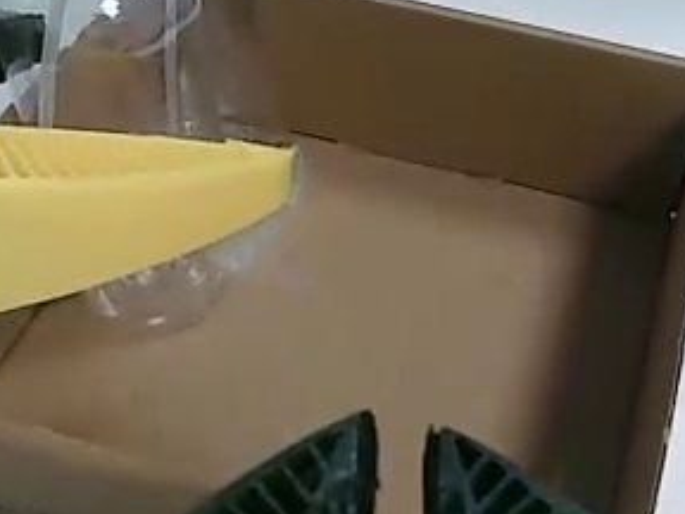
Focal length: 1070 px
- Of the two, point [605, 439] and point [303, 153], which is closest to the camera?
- Point [605, 439]
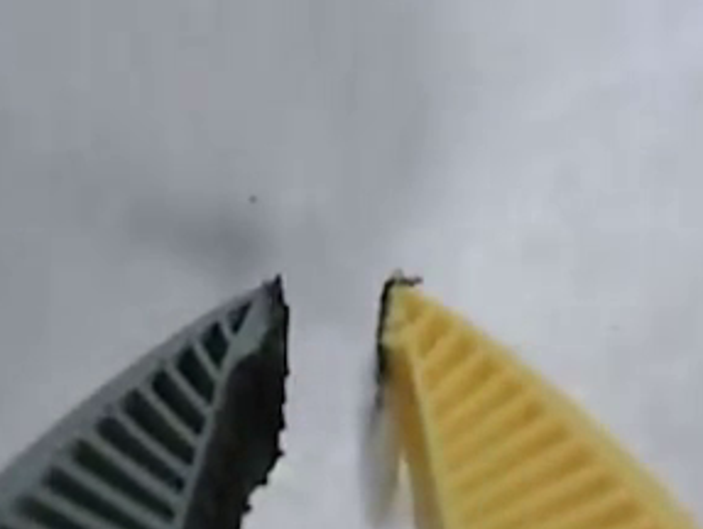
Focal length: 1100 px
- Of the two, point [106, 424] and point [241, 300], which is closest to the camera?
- Point [106, 424]
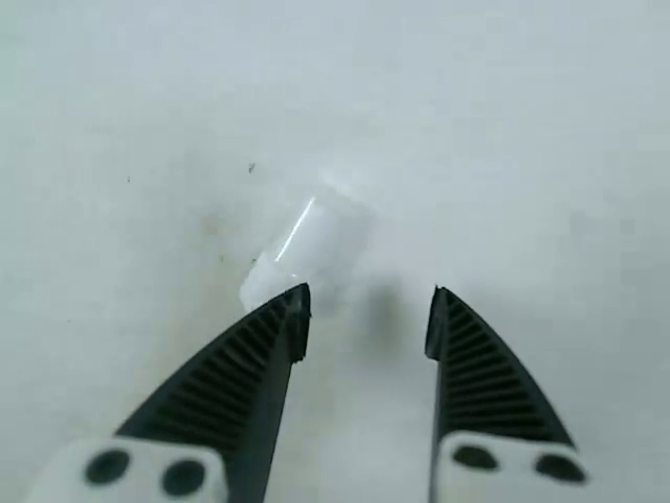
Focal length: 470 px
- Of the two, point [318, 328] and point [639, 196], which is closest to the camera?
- Point [639, 196]
